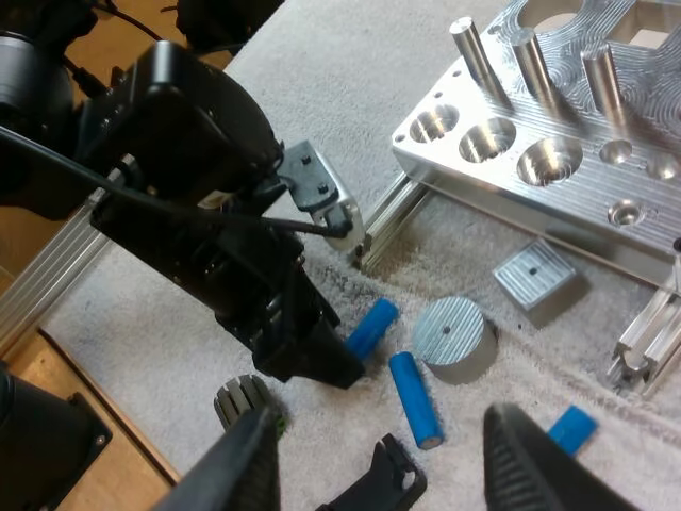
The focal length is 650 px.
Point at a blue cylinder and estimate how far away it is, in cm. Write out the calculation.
Pixel: (417, 405)
Endpoints: (398, 354), (432, 447)
Apparent size = sqrt((432 - 398)^2 + (447 - 354)^2) = 99 px
Real size ≈ 6.5 cm
Distance from the camera = focal length * real size / apparent size = 650 * 6.5 / 99 = 42.7 cm
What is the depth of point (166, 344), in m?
0.579
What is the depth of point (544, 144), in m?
0.426
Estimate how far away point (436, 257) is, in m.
0.489
